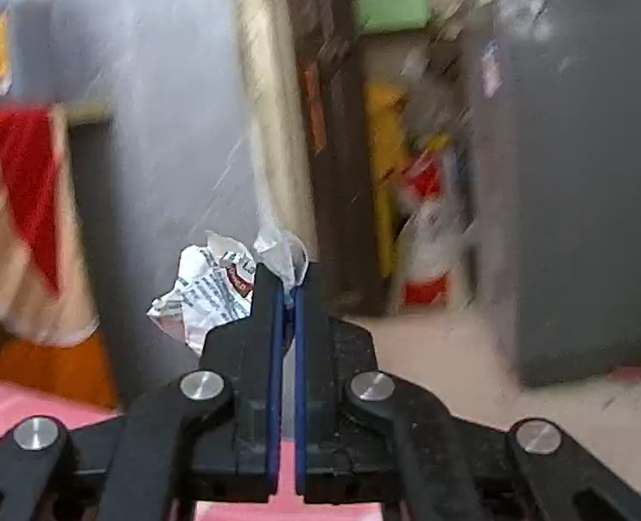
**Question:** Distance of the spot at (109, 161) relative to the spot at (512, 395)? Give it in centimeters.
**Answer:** The distance is about 96.5 centimeters.

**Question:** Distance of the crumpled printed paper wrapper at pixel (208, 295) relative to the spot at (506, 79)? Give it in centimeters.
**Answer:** The distance is about 93.1 centimeters.

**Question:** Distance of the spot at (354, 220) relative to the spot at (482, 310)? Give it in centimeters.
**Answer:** The distance is about 46.1 centimeters.

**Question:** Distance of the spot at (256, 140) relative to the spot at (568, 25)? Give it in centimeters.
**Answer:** The distance is about 64.7 centimeters.

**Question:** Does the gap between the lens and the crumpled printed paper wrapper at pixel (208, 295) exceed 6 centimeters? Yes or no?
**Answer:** Yes.

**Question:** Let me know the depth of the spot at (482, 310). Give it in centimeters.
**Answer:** It's 150.1 centimeters away.

